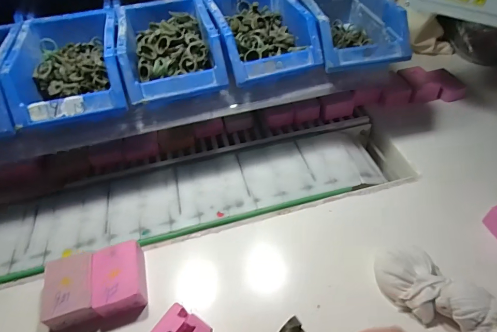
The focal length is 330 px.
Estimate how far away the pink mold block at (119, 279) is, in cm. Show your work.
Endpoints: (119, 243), (119, 312)
Actual span ≈ 7.7 cm
Span in pixels = 312 - 243 = 69 px
Depth = focal length × actual span / span in pixels = 330 × 7.7 / 69 = 36.8 cm
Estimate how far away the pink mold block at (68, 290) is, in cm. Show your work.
Endpoints: (68, 256), (68, 326)
Actual span ≈ 7.7 cm
Span in pixels = 326 - 256 = 70 px
Depth = focal length × actual span / span in pixels = 330 × 7.7 / 70 = 36.3 cm
